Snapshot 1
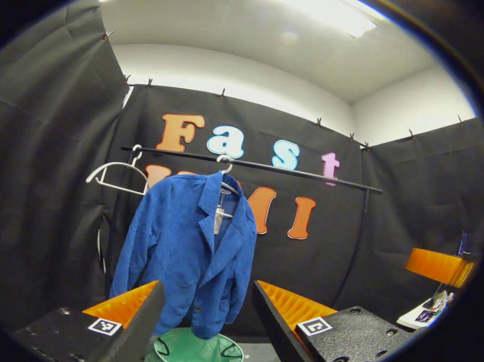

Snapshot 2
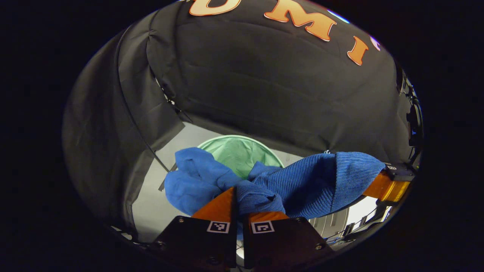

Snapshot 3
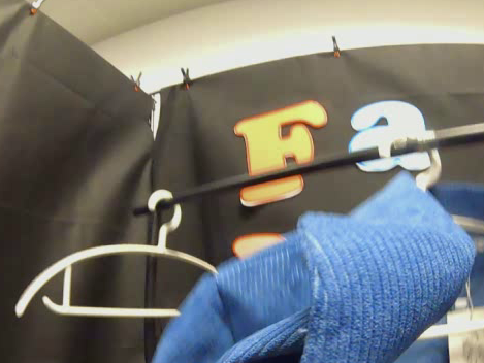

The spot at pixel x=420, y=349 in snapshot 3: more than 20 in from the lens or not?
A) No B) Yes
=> A)
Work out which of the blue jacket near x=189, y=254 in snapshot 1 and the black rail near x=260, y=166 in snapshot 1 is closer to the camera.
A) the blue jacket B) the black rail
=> A)
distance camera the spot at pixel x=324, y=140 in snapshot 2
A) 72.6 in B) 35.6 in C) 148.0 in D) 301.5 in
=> B)
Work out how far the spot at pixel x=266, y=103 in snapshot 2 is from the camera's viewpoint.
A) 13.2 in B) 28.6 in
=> B)
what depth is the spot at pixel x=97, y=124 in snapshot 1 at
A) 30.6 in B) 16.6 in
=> A)
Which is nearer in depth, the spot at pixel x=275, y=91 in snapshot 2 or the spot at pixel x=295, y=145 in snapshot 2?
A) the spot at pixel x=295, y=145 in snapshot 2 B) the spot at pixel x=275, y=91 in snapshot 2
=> B)
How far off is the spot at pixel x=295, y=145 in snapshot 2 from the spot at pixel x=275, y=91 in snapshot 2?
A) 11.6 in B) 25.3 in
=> B)
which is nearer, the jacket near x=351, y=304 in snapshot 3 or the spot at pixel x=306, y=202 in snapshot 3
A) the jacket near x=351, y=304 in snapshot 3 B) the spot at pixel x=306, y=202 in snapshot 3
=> A)
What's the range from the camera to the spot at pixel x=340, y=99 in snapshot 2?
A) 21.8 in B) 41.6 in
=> A)
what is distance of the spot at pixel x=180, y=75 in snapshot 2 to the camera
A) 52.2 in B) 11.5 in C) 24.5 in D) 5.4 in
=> C)
